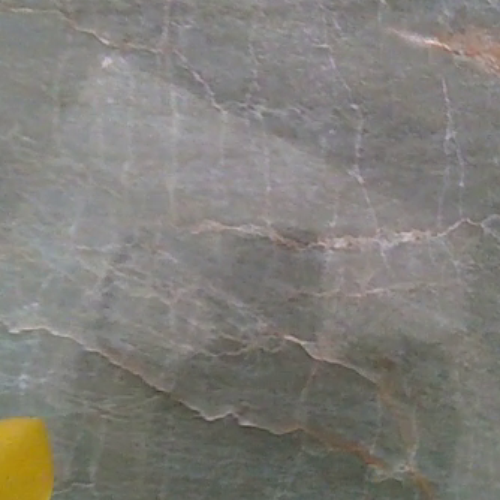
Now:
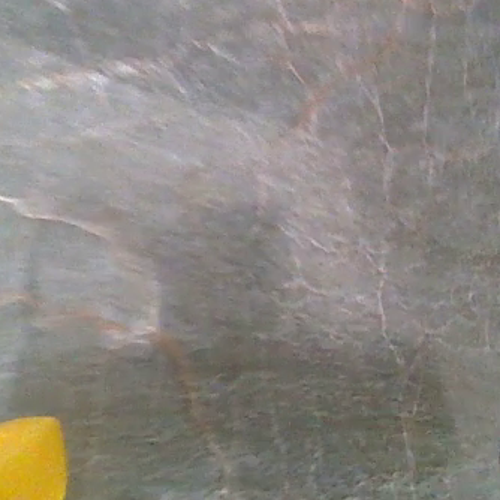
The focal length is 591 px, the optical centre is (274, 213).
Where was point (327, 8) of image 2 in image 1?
out of view
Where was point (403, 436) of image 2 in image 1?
out of view
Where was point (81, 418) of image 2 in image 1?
out of view
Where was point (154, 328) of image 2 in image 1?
[412, 468]
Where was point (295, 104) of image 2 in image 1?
out of view
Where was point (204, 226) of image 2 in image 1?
[462, 384]
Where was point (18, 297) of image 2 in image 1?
[301, 427]
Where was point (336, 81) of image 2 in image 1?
out of view
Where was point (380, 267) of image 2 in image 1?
out of view
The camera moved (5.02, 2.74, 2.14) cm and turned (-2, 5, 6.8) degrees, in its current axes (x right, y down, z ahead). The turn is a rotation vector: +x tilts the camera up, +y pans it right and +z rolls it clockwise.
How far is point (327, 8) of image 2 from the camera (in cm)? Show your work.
In image 1: out of view, so can't triangulate
Estimated depth ≈ 12.6 cm
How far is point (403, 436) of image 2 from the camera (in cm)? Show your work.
In image 1: out of view, so can't triangulate
Estimated depth ≈ 12.1 cm
